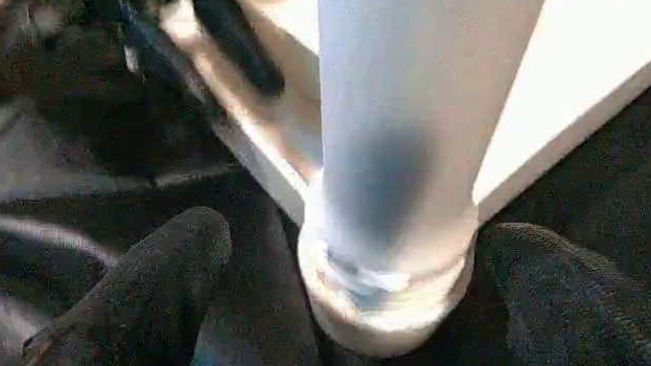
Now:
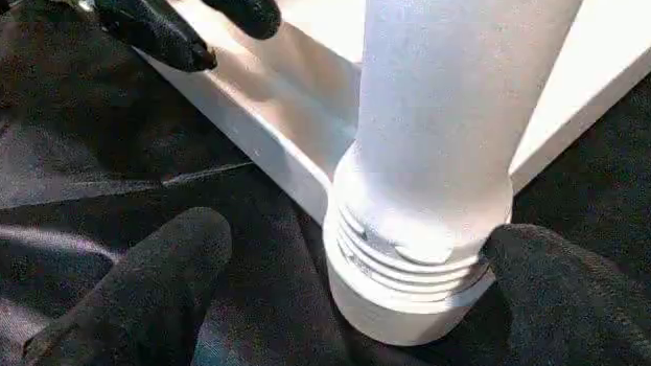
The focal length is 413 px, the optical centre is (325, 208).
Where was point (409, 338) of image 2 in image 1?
[383, 352]
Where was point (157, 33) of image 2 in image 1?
moved
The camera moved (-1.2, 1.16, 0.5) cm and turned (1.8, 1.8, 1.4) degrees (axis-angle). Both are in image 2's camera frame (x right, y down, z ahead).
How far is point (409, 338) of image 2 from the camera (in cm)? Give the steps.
Match in image 1: (383, 352)
Lens distortion: small
Without the rotation = (383, 352) rotated by (-1.8, -1.8, -1.4) degrees = (374, 365)
Parallax in x = 374 - 409 = -35 px
Pixels from centre = 374 - 325 = 49 px
Depth = (focal length * move right - pixels from centre * move ahead) / parallax = (413 * (-1.2) - 49 * 0.5) / (-35) = (-495.6 - 24.5) / (-35) = -520.1 / (-35) = 14.9 cm
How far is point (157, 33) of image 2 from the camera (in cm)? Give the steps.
Match in image 1: it moved, so can't triangulate
Estimated depth ~ 16.0 cm
